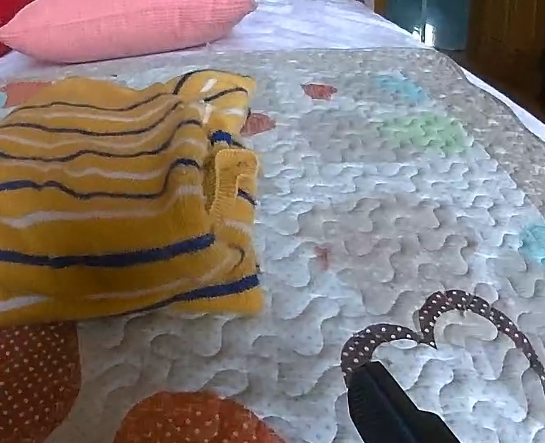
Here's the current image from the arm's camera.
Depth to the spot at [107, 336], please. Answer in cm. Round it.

19

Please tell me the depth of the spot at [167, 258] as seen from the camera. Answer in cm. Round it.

15

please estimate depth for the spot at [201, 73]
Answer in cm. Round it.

29

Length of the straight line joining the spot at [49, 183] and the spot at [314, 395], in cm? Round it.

15

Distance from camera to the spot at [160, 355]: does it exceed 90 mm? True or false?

True.

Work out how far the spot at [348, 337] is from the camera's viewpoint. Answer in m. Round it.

0.19

